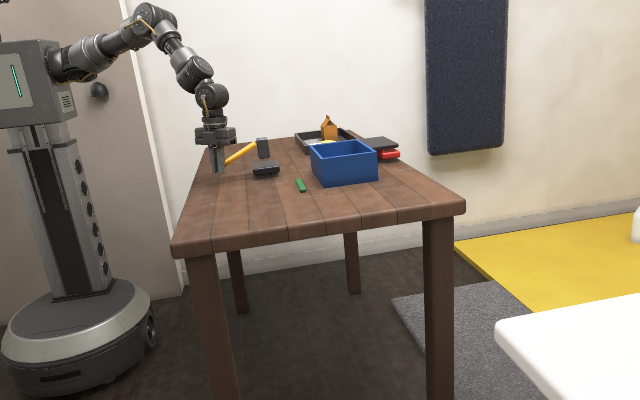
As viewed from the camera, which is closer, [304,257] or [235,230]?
[235,230]

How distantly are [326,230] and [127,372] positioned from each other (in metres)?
1.306

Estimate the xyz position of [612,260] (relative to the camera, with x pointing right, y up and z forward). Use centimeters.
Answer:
(144.2, -29.8, 221.0)

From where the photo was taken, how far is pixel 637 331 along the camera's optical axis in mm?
422

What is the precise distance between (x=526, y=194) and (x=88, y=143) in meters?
2.404

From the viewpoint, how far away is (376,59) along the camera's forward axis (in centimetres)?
230.9

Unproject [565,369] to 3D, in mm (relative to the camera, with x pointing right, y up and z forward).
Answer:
(210, -145, 384)

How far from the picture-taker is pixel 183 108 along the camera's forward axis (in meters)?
2.213

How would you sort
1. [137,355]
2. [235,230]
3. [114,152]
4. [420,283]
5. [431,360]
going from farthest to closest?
1. [420,283]
2. [114,152]
3. [137,355]
4. [431,360]
5. [235,230]

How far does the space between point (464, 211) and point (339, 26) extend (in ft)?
5.020

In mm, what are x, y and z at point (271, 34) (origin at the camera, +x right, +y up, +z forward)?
(-236, 807, 2185)

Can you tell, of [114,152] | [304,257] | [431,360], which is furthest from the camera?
[304,257]

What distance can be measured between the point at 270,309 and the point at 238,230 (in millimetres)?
1288

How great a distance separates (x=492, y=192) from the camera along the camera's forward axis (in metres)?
2.653

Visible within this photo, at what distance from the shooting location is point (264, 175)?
4.487 feet

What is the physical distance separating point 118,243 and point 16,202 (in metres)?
0.480

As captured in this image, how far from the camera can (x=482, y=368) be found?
1582 mm

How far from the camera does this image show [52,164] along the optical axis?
172.1 cm

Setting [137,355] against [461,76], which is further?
[461,76]

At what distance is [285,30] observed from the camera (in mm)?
2191

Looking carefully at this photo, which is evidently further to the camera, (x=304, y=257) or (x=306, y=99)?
(x=304, y=257)

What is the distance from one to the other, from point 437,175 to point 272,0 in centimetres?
128.1

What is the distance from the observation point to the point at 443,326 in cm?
111.1
